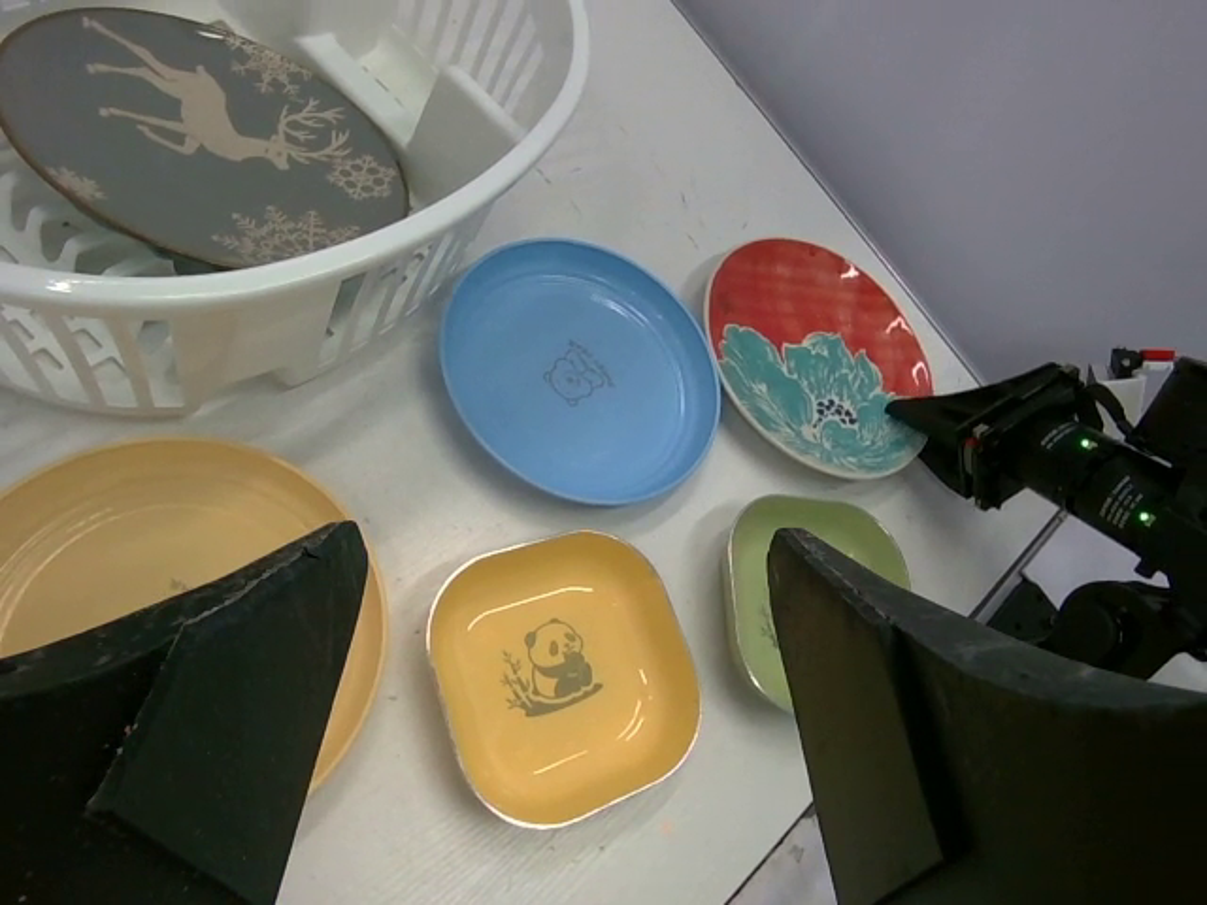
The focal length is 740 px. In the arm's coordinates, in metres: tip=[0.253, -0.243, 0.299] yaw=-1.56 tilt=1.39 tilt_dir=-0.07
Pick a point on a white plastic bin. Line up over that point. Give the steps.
White plastic bin: at (472, 83)
Going straight down, the gripper lands at: (366, 727)
Error right in the picture ≈ -0.006 m, ignoring height (the point only appears right of the landing spot because of the viewpoint)
Error up in the picture ≈ 0.348 m
Picture right, in the arm's axes = (cos(yaw), sin(yaw)) = (cos(-1.56), sin(-1.56)) = (0.011, -1.000)
Picture up, in the arm's axes = (-sin(yaw), cos(yaw)) = (1.000, 0.011)
Move = error right × picture right + error up × picture up = -0.006 × (0.011, -1.000) + 0.348 × (1.000, 0.011) = (0.348, 0.010) m
Goal = tip + move = (0.253, -0.243) + (0.348, 0.010) = (0.601, -0.233) m
Length of the move = √(0.348² + 0.010²) = 0.348 m
Lined up before moving (within 0.02 m)? 0.348 ≥ 0.02, so no
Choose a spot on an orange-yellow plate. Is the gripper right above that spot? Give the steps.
Orange-yellow plate: at (559, 655)
Going straight down, the gripper lands at: (366, 727)
Error right in the picture ≈ 0.103 m
Error up in the picture ≈ 0.046 m
Picture right, in the arm's axes = (cos(yaw), sin(yaw)) = (cos(-1.56), sin(-1.56)) = (0.011, -1.000)
Picture up, in the arm's axes = (-sin(yaw), cos(yaw)) = (1.000, 0.011)
Move = error right × picture right + error up × picture up = 0.103 × (0.011, -1.000) + 0.046 × (1.000, 0.011) = (0.047, -0.102) m
Goal = tip + move = (0.253, -0.243) + (0.047, -0.102) = (0.300, -0.345) m
Length of the move = √(0.047² + (-0.102)²) = 0.112 m
Lined up (within 0.02 m)? 0.112 ≥ 0.02, so no
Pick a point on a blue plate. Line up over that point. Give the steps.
Blue plate: at (579, 372)
Going straight down, the gripper lands at: (366, 727)
Error right in the picture ≈ 0.108 m
Error up in the picture ≈ 0.239 m
Picture right, in the arm's axes = (cos(yaw), sin(yaw)) = (cos(-1.56), sin(-1.56)) = (0.011, -1.000)
Picture up, in the arm's axes = (-sin(yaw), cos(yaw)) = (1.000, 0.011)
Move = error right × picture right + error up × picture up = 0.108 × (0.011, -1.000) + 0.239 × (1.000, 0.011) = (0.240, -0.105) m
Goal = tip + move = (0.253, -0.243) + (0.240, -0.105) = (0.493, -0.348) m
Length of the move = √(0.240² + (-0.105)²) = 0.262 m
Lined up before moving (within 0.02 m)? 0.262 ≥ 0.02, so no
